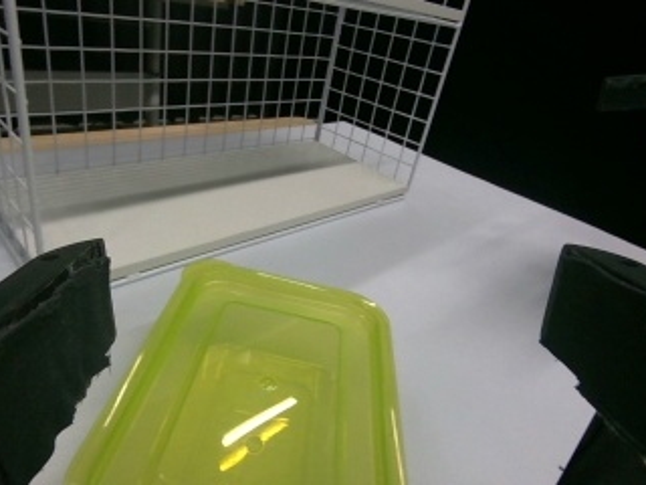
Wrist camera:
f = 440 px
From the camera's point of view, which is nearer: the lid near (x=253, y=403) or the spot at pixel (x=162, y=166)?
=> I'd say the lid near (x=253, y=403).
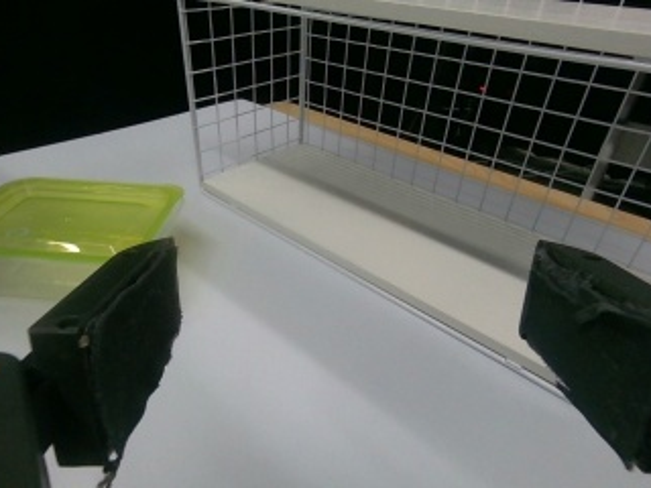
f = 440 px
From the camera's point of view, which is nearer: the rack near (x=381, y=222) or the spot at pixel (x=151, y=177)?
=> I'd say the rack near (x=381, y=222).
